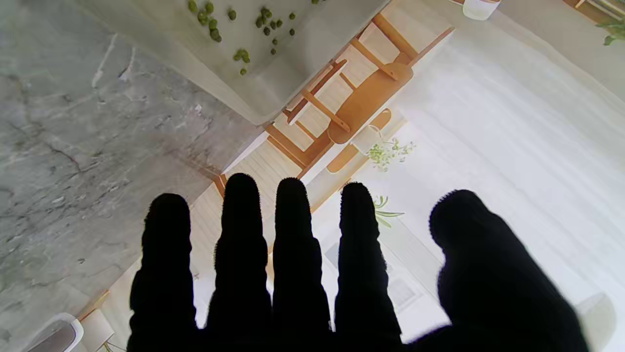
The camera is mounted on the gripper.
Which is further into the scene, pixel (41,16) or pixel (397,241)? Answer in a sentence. Pixel (397,241) is deeper.
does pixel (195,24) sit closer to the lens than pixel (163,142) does Yes
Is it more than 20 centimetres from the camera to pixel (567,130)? Yes
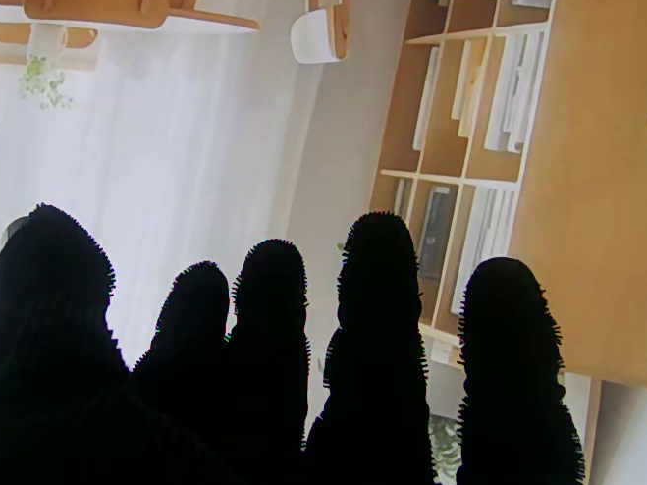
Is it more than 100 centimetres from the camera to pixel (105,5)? No
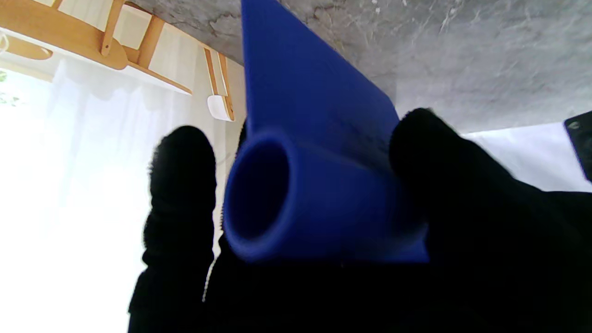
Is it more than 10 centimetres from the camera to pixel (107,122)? Yes
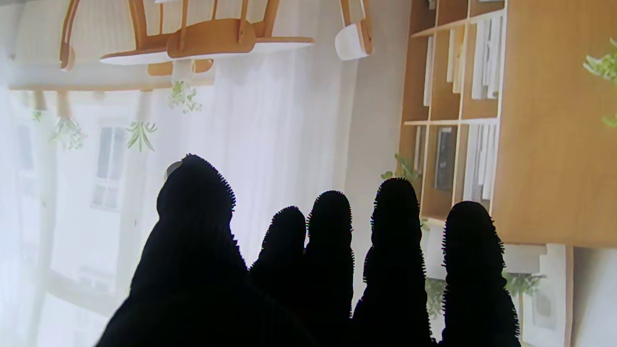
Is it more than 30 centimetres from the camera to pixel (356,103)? Yes
